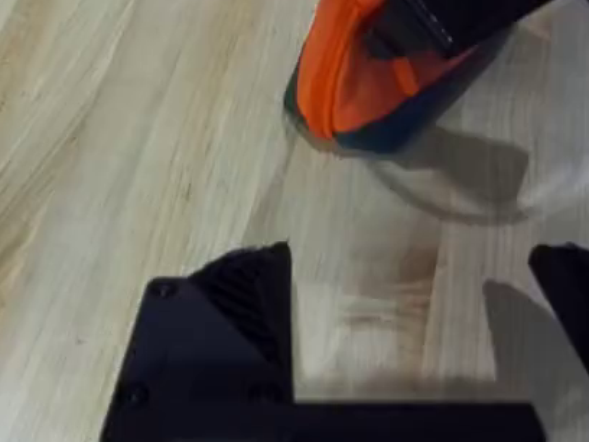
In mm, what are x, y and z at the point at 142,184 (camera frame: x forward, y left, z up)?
(315, 91, 22)

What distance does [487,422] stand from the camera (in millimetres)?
104

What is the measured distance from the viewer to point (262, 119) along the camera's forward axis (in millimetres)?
322

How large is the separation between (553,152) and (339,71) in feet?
0.439

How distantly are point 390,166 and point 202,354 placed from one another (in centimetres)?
19.4

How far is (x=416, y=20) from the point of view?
18.6 centimetres

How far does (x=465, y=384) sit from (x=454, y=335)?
0.024 m

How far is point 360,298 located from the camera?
27.6cm

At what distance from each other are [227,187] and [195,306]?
16.1cm

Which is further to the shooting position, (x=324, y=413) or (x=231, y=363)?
(x=231, y=363)

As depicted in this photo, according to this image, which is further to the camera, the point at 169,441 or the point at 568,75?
the point at 568,75

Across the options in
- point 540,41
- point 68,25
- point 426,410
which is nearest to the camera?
point 426,410

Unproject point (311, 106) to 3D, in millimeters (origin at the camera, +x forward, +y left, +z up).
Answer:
(275, -9, 60)

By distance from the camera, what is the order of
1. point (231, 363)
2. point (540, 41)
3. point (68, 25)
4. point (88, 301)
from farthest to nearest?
point (68, 25), point (540, 41), point (88, 301), point (231, 363)

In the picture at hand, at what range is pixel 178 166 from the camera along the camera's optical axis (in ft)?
1.038

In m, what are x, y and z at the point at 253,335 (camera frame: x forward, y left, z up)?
(0.145, 0.011, -0.032)

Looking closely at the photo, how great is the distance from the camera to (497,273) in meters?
0.273

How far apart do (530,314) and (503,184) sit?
72 mm

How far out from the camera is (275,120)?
32.0cm

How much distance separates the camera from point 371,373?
0.862 ft

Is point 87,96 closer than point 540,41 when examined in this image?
No

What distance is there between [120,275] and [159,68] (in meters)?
0.139

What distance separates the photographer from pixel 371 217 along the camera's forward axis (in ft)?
0.957
